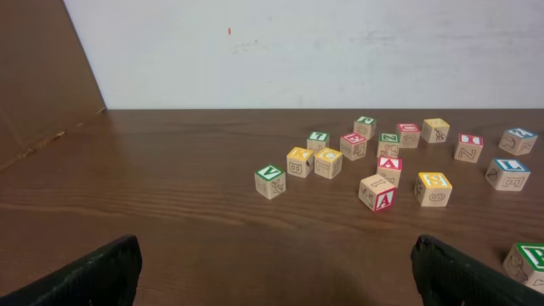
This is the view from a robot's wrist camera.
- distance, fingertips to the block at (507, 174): 37.7 centimeters
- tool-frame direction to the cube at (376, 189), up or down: down
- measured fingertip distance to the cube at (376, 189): 25.7 centimeters
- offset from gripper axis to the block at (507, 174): 28.8 centimeters right, then 10.0 centimeters down
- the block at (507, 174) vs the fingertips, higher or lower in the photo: higher
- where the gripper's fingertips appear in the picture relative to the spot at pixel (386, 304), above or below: above
